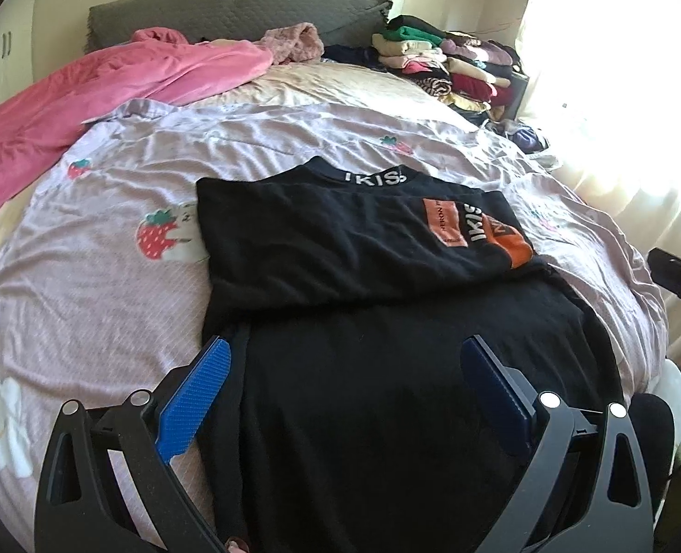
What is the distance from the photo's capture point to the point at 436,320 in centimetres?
21.7

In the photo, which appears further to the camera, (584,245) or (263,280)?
(584,245)

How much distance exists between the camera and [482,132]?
631 mm

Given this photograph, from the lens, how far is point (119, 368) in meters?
0.15

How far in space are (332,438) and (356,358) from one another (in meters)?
0.06

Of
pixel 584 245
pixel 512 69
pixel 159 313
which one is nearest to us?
pixel 159 313

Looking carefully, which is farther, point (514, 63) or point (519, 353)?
point (514, 63)

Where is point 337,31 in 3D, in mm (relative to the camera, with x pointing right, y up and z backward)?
(-26, 1608, -1362)

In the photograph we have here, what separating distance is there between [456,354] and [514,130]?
169.0cm

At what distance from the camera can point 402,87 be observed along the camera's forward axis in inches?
41.36

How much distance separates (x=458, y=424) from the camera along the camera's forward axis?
0.16m

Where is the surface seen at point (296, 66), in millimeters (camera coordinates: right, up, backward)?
(-223, 1027, -1116)

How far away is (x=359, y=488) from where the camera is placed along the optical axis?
12.8cm

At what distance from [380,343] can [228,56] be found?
97.9 cm

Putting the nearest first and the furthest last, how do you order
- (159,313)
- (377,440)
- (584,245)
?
(377,440) → (159,313) → (584,245)

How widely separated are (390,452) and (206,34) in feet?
6.85

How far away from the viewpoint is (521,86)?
131.5 centimetres

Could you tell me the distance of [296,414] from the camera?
0.15 metres

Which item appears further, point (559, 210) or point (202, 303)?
point (559, 210)

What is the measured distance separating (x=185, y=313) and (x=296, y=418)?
11.4cm

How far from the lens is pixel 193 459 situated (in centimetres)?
11.9

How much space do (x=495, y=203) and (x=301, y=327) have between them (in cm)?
32.4

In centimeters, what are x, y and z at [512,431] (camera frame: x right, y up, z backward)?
(5.0, -4.7, -6.4)
